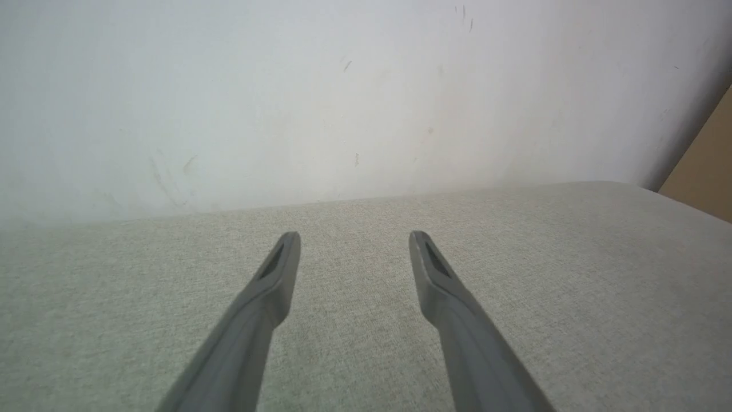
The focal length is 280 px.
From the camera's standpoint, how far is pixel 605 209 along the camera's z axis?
327 millimetres

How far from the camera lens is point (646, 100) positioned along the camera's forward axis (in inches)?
25.21

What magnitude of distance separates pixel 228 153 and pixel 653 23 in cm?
82.0

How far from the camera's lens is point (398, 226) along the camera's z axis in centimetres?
25.6

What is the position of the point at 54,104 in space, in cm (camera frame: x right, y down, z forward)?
(-31.1, -9.4, 26.8)

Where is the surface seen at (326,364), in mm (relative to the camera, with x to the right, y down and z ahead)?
(-18, 81, 136)

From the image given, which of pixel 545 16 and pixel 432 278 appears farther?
pixel 545 16

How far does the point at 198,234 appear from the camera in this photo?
9.38 inches

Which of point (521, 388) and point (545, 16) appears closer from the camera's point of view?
point (521, 388)

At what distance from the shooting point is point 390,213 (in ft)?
0.92

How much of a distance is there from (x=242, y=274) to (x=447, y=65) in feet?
1.26

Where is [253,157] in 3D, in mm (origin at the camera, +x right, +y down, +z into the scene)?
(-145, -52, 371)

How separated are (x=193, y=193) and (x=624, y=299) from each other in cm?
44.6

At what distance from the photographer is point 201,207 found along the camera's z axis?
14.93 inches

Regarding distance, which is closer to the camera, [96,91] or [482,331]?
[482,331]

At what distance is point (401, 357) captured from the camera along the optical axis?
0.14m

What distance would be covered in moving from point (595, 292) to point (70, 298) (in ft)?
1.12

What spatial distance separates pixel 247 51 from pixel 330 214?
8.03 inches

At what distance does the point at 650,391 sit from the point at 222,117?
0.42 meters

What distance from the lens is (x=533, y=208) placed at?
313 millimetres

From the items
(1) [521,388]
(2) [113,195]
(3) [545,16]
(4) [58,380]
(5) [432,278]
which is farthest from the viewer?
(3) [545,16]

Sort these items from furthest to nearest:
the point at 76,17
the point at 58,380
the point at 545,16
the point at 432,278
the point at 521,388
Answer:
the point at 545,16
the point at 76,17
the point at 58,380
the point at 432,278
the point at 521,388

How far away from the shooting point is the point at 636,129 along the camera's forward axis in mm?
681
